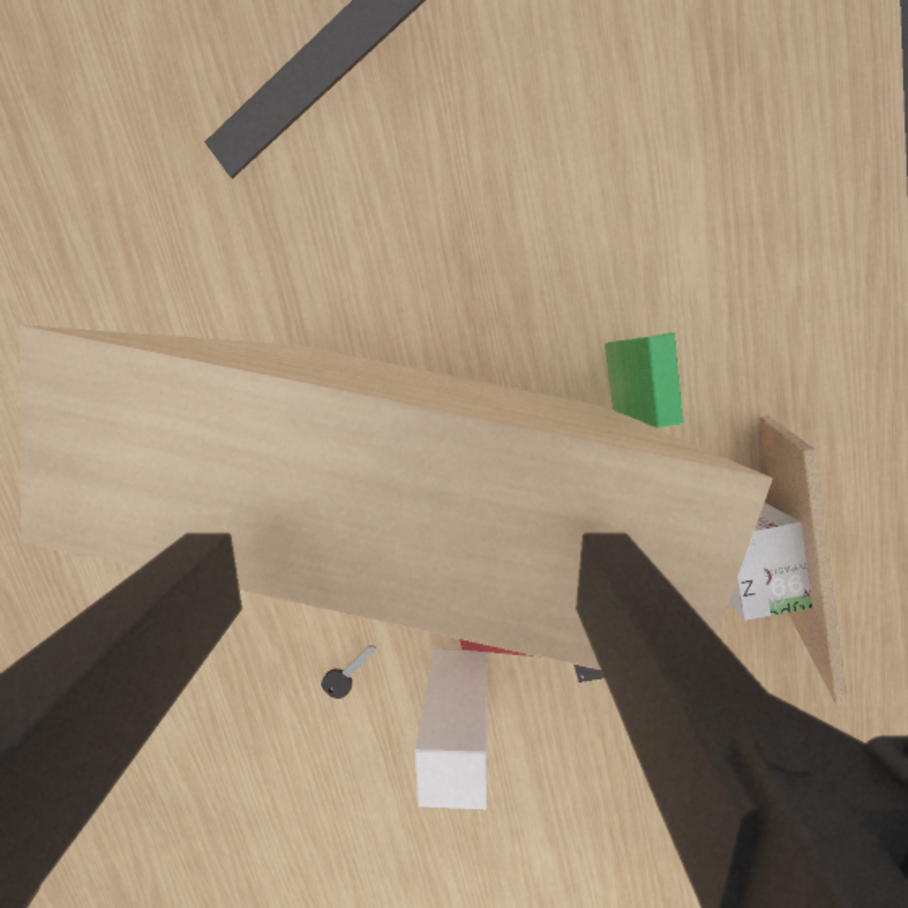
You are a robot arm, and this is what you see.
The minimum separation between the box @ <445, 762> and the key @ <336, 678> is 0.04 meters.
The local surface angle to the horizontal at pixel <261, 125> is 0 degrees.
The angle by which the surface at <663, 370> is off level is 0 degrees.
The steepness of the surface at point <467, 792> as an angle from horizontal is 0 degrees.
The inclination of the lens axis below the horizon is 78 degrees.
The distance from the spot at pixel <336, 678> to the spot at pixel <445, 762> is 0.12 meters.
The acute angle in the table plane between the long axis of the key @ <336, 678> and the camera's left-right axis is 47 degrees.
